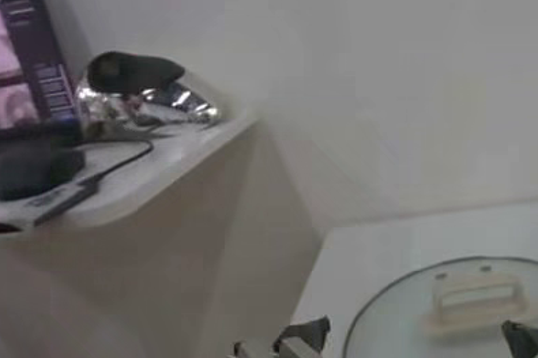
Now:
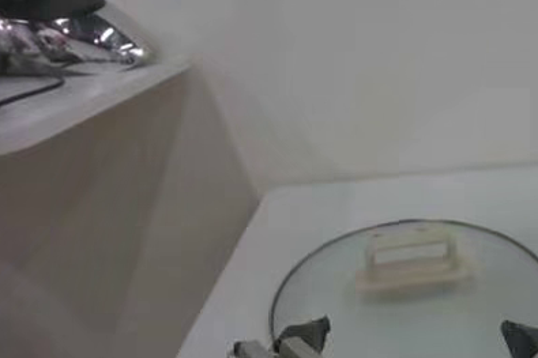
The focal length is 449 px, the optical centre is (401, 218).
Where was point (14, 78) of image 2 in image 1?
[109, 143]
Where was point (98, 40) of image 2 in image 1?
[176, 102]
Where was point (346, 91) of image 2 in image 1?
[402, 133]
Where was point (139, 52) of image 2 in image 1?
[213, 111]
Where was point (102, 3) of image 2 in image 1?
[182, 71]
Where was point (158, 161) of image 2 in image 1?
[229, 207]
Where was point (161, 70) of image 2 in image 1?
[233, 126]
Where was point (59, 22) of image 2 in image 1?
[146, 92]
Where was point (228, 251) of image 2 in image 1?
[293, 289]
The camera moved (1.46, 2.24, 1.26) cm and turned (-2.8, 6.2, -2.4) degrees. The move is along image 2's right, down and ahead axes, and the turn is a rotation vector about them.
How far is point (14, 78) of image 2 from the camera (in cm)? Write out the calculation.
Same point in image 1: (109, 143)
Lens distortion: small
Corrected for the turn = (109, 143) rotated by (2.8, -6.2, 2.4) degrees = (35, 99)
Parallax in x = 35 - 14 = 21 px
Pixels from centre = 35 - 401 = -366 px
Depth = (focal length * move right - pixels from centre * move ahead) / parallax = (449 * 1.46 - (-366) * 1.26) / 21 = (655.54 - (-461.16)) / 21 = 1116.7 / 21 = 53.2 cm
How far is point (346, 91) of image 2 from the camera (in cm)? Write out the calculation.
Same point in image 1: (402, 133)
Lens distortion: small
Corrected for the turn = (402, 133) rotated by (2.8, -6.2, 2.4) degrees = (357, 109)
Parallax in y = 109 - 91 = 18 px
Pixels from centre = 109 - 218 = -109 px
Depth = (focal length * move down - pixels from centre * move ahead) / parallax = (449 * 2.24 - (-109) * 1.26) / 18 = (1005.76 - (-137.34)) / 18 = 1143.1 / 18 = 63.5 cm
